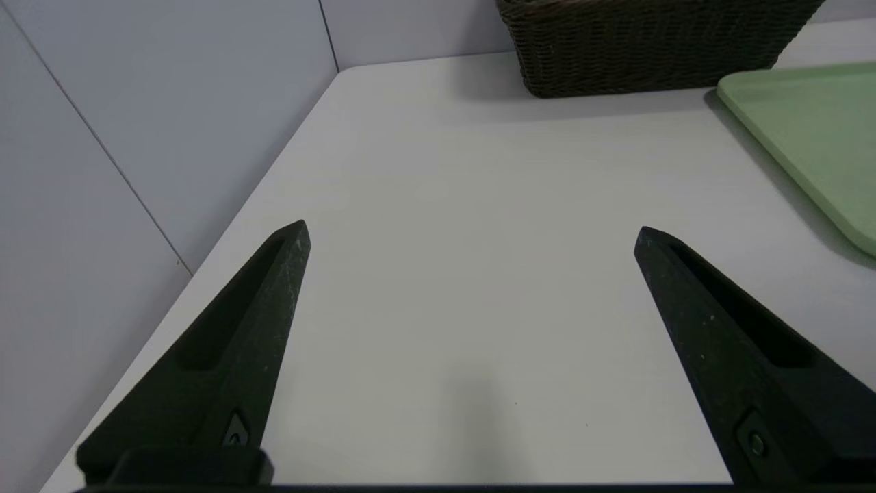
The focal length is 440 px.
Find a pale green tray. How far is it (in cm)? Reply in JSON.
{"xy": [804, 108], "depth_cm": 37.9}
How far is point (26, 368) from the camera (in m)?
0.22
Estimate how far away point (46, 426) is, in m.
0.23
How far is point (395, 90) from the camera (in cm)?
53.3
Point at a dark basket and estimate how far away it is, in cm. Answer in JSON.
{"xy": [600, 46], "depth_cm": 40.8}
